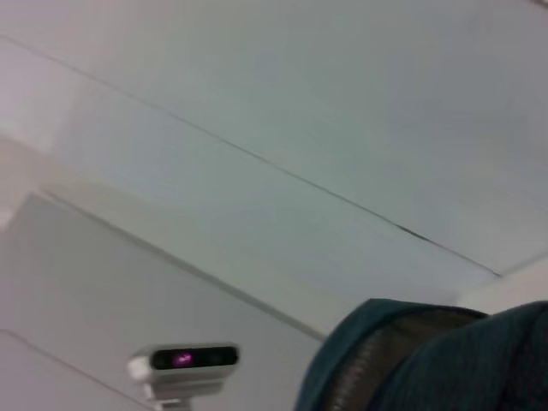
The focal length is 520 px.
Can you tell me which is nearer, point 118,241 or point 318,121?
point 318,121

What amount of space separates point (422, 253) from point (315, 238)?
0.530 feet

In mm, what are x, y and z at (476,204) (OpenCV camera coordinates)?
(207, -3, 549)

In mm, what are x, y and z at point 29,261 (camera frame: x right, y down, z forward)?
(-585, 128, 1223)

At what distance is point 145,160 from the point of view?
771mm

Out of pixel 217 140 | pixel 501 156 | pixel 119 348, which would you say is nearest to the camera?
pixel 501 156

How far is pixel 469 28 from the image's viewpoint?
0.374m

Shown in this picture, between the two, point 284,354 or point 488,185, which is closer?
point 488,185

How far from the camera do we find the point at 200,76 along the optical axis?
1.763ft

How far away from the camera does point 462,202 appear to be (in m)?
0.555

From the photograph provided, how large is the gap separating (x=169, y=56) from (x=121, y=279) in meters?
0.821

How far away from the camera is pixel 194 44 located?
19.57 inches

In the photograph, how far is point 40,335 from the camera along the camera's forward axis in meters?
1.188

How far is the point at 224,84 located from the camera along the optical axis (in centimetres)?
53.4

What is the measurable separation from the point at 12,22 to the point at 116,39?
13.4 centimetres

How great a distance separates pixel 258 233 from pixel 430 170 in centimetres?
37.1

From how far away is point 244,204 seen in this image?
768 millimetres

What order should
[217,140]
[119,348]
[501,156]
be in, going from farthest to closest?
[119,348] > [217,140] > [501,156]

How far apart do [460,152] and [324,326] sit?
71.5 cm

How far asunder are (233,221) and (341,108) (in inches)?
15.14

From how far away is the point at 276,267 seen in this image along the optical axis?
93.9 cm

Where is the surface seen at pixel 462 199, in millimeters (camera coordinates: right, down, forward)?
(193, -7, 552)
